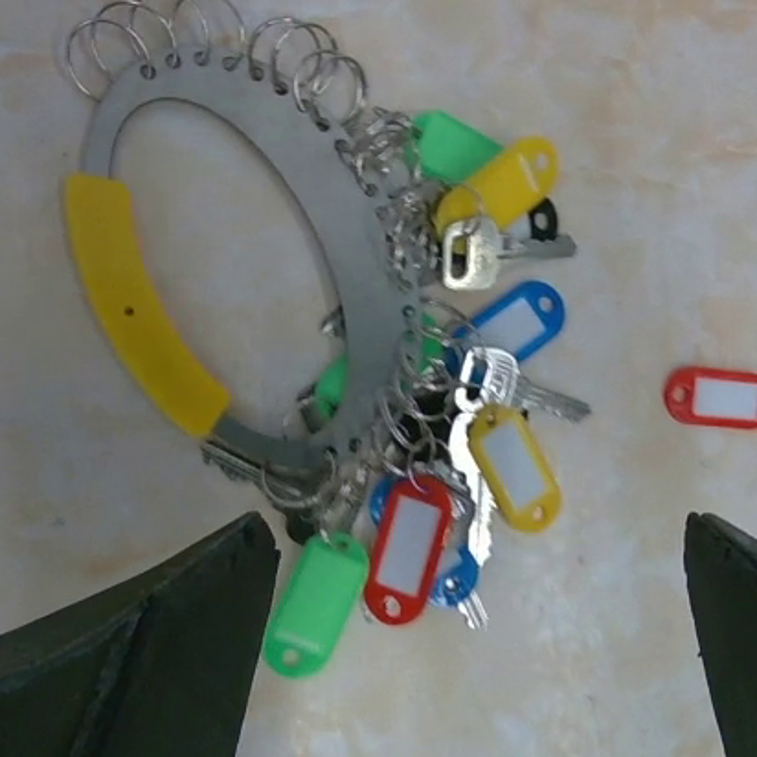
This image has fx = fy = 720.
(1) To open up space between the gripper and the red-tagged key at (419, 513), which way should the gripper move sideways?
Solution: right
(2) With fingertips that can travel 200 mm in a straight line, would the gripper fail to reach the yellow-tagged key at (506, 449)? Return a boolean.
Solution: false
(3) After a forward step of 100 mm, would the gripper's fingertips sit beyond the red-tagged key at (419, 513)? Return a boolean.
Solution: true
